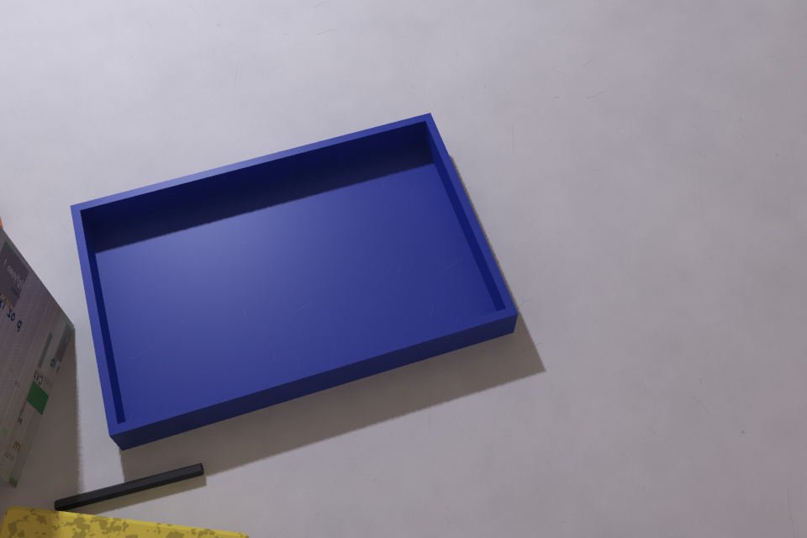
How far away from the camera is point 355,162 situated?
515mm

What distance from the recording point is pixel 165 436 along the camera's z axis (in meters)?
0.435

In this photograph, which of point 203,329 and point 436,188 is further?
point 436,188

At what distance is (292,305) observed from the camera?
46.9cm

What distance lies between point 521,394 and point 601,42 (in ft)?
0.810

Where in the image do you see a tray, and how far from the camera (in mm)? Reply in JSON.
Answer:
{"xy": [282, 278], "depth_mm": 477}

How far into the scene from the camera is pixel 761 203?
504 mm

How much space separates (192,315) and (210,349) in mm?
22

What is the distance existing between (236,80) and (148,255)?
132mm

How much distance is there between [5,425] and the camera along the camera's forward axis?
40.6 centimetres

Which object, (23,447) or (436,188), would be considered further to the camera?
(436,188)

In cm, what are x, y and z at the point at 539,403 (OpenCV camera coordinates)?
(6.8, 6.7, 44.5)

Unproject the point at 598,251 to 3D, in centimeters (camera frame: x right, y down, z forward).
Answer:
(10.7, -0.9, 48.9)

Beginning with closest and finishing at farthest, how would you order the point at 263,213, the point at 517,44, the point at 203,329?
1. the point at 203,329
2. the point at 263,213
3. the point at 517,44

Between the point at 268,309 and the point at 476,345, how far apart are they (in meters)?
0.110

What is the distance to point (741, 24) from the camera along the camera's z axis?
1.877 feet

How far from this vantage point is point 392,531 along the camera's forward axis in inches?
16.31

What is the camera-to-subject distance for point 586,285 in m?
0.478
